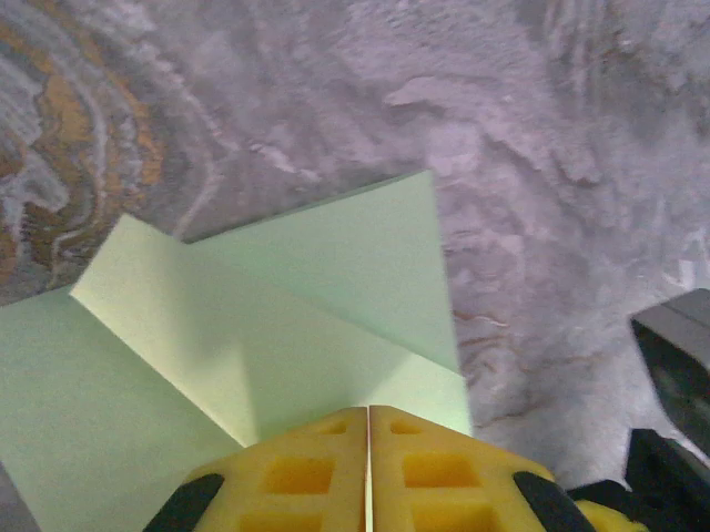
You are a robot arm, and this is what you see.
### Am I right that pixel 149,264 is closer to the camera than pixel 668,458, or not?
Yes

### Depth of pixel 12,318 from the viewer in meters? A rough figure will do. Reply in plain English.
0.06 meters or so.

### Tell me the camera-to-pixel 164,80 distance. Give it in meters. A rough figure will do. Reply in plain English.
Roughly 0.07 meters from the viewpoint.

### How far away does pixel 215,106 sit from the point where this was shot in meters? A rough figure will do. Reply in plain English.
I'd estimate 0.08 meters.

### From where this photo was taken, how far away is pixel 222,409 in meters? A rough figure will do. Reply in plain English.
0.08 meters, roughly.

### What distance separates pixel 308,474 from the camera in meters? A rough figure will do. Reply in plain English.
About 0.07 meters.

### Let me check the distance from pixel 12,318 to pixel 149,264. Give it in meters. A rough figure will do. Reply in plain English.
About 0.02 meters, straight-line.

